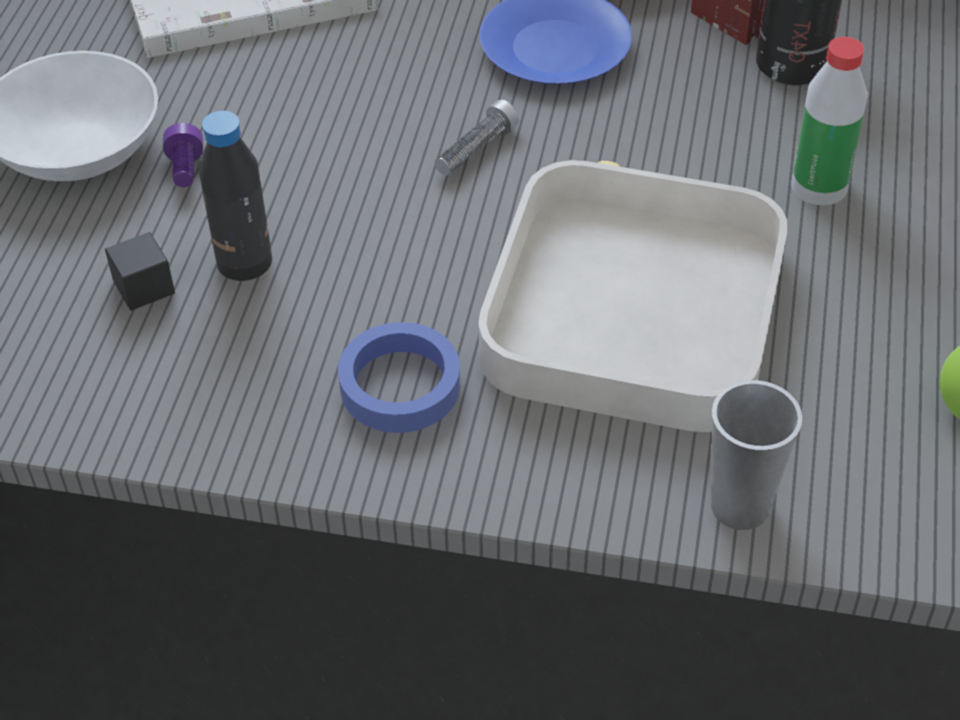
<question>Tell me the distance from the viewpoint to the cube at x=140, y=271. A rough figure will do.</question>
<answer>1.4m.</answer>
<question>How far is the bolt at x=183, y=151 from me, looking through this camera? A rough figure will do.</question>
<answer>1.5m.</answer>
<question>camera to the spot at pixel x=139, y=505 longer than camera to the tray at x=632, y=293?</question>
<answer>Yes.</answer>
